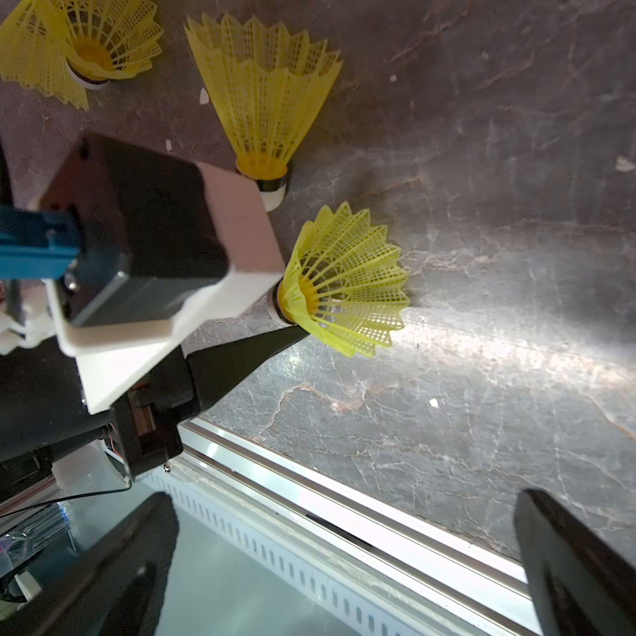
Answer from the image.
In the gripper's forward direction, the gap from the tips to the corner shuttlecock near (342, 297) measures 10 centimeters.
